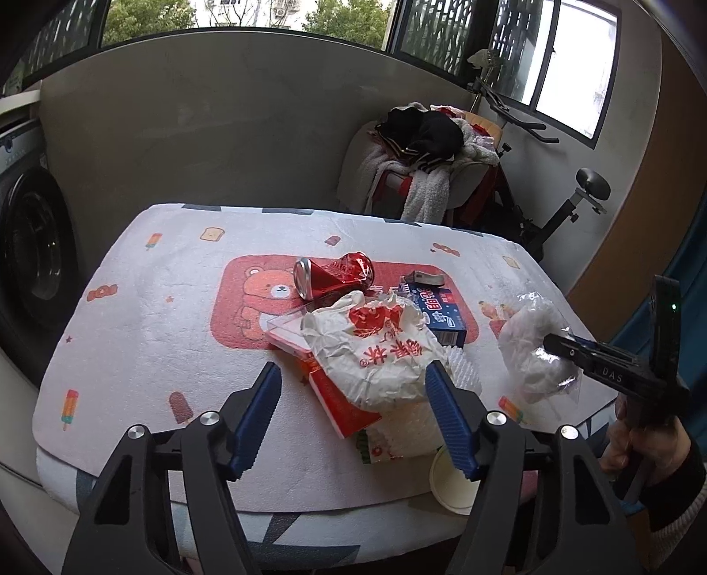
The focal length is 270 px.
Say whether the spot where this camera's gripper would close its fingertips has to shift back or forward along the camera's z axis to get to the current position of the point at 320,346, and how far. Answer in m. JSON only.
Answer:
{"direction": "forward", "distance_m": 0.059}

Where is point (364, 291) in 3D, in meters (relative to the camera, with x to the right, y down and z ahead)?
(0.016, -0.003, 0.346)

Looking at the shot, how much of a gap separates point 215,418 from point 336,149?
1.335 meters

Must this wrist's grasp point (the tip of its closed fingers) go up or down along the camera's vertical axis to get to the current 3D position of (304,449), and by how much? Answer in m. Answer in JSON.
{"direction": "down", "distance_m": 0.112}

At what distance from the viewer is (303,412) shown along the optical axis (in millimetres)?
251

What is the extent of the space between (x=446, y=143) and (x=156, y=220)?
95.7 centimetres

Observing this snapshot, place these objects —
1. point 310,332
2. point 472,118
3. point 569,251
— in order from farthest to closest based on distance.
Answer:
point 569,251 > point 472,118 > point 310,332

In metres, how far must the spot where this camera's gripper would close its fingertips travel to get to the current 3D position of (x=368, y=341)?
0.054

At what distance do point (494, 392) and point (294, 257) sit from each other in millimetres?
359

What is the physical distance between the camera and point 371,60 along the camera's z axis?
2.988 ft

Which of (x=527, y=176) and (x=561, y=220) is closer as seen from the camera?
(x=561, y=220)

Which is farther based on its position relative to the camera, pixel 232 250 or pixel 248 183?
pixel 248 183

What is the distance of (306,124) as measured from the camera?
1.018 meters

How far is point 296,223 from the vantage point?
0.511 m

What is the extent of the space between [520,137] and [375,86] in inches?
37.47

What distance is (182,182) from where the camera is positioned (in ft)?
2.841

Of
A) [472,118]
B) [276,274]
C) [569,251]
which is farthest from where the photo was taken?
[569,251]

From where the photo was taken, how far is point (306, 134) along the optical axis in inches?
41.31

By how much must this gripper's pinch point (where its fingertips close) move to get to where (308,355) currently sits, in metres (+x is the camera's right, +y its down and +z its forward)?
(-0.037, 0.018, 0.096)

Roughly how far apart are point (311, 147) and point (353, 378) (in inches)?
47.63

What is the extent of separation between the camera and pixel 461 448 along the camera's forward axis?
7.7 centimetres

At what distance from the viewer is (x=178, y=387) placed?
23.3cm

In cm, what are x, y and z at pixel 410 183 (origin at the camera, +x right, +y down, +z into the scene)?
(23.6, -44.5, 101.6)

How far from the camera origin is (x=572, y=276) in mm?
1168

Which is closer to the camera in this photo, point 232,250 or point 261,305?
point 261,305

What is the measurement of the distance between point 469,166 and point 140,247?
1104 millimetres

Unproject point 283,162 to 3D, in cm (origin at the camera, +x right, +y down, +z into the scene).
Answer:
(-30.6, -59.0, 109.2)
